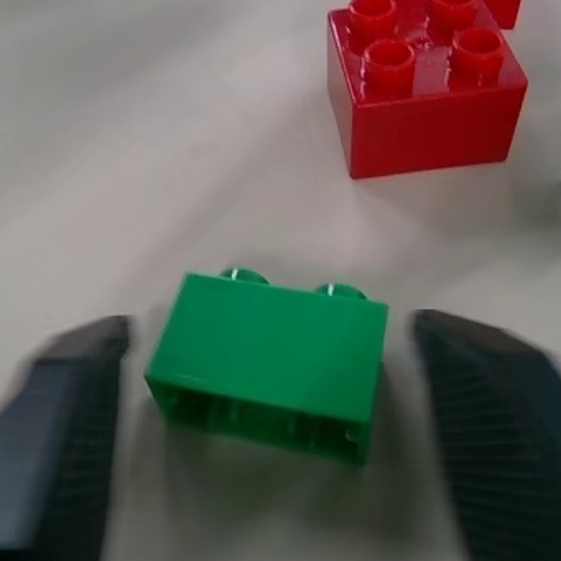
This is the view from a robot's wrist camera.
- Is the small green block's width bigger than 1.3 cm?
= yes
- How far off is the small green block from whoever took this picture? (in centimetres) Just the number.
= 9.1
